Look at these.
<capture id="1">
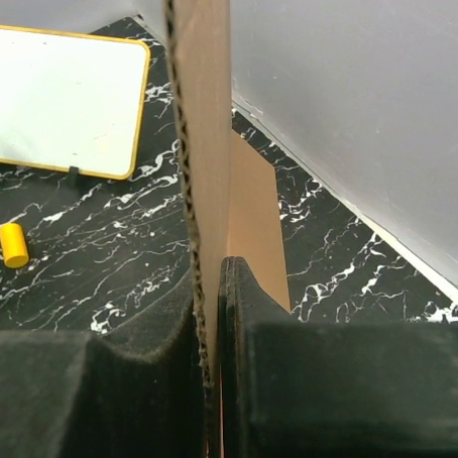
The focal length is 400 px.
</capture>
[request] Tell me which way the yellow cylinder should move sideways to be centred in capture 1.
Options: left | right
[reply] right
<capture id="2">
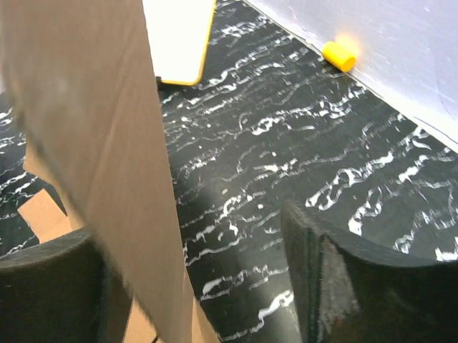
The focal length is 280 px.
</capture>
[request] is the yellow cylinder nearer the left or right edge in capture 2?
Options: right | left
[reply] right
